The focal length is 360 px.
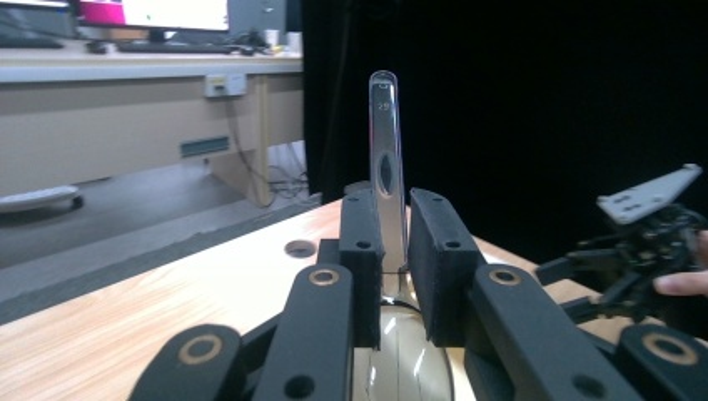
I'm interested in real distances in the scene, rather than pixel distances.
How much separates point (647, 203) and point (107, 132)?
1473mm

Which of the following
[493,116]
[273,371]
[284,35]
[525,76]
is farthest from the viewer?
[284,35]

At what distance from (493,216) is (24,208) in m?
1.883

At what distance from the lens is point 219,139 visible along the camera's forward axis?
60.50 inches

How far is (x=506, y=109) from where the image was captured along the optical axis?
1.145 metres

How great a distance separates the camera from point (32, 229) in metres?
1.483

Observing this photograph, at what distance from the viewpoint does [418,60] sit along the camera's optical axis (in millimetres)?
1362

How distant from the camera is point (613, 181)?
3.151 ft

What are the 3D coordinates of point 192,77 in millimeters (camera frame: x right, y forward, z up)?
(-613, 1368, 467)

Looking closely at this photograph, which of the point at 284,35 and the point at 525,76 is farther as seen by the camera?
the point at 284,35

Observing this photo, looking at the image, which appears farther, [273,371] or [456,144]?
[456,144]

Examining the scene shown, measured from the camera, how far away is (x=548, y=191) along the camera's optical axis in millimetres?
1100

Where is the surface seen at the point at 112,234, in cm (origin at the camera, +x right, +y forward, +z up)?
(-100.8, 150.1, -14.1)

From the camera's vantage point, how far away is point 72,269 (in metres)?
1.292

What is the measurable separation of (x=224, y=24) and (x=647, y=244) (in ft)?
6.132

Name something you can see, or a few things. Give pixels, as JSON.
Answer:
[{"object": "spoon", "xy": [384, 167]}]

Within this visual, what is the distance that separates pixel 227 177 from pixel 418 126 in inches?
43.20

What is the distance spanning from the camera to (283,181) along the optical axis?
198.0 centimetres
